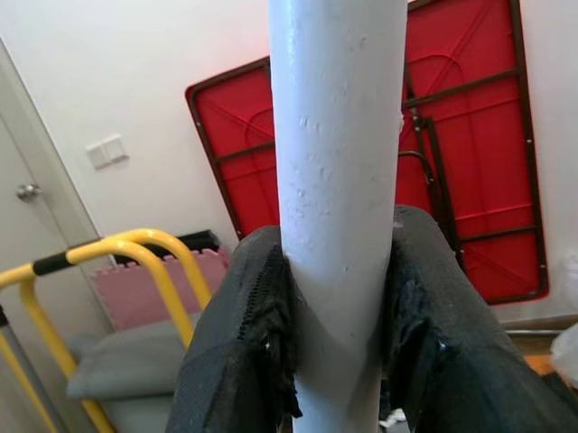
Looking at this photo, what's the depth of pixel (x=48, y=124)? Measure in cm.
In camera coordinates, pixel (x=48, y=124) has a depth of 124.4 cm.
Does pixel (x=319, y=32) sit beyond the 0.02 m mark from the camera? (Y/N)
Y
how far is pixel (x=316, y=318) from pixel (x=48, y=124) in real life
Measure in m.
Going straight from pixel (x=48, y=124) to pixel (x=316, y=318) covers 1.468 m.
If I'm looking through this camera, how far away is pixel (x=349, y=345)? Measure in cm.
Looking through the camera, pixel (x=349, y=345) is about 7.3 cm away.
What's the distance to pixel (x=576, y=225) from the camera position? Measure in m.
Looking through the camera, pixel (x=576, y=225) is about 0.927 m away.
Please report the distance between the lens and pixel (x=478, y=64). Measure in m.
Measured from the camera, pixel (x=478, y=64) is 0.869 m away.
